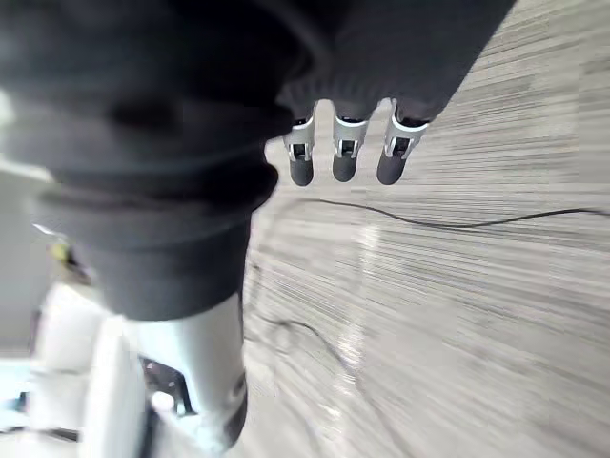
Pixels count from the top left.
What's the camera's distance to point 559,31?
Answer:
53.3 cm
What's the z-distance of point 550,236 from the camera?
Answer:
49.8 cm
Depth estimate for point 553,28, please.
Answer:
54.2 cm
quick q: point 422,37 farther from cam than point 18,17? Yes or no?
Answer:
yes
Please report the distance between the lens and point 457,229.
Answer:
61.3 cm
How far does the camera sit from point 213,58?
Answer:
4.7 cm
